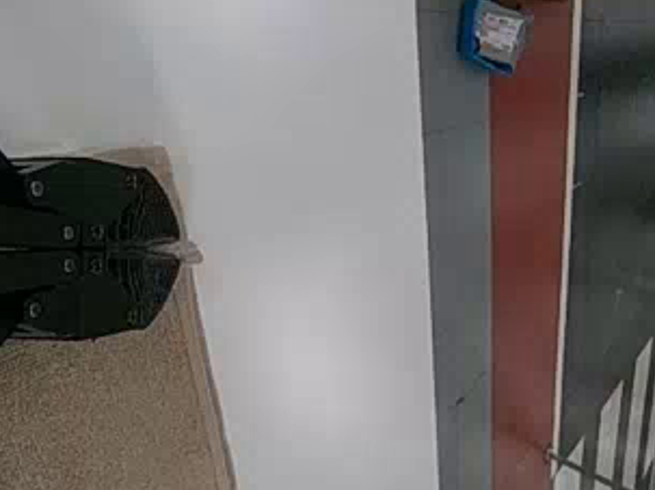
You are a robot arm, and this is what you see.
### What's the camera depth reading for the surface at (509, 61)?
A) 3.27 m
B) 1.76 m
B

### Who's farther from the camera here, the surface at (569, 137) or the surface at (539, 439)?
A) the surface at (569, 137)
B) the surface at (539, 439)
B

### Looking at this photo, would you say the surface at (645, 70) is nearer to the camera than the surface at (308, 434)?
A) No
B) Yes
A

### Can you estimate how far the surface at (308, 434) is from the surface at (539, 318)?
A) 1.90 m
B) 2.66 m
C) 5.21 m
D) 3.72 m
B

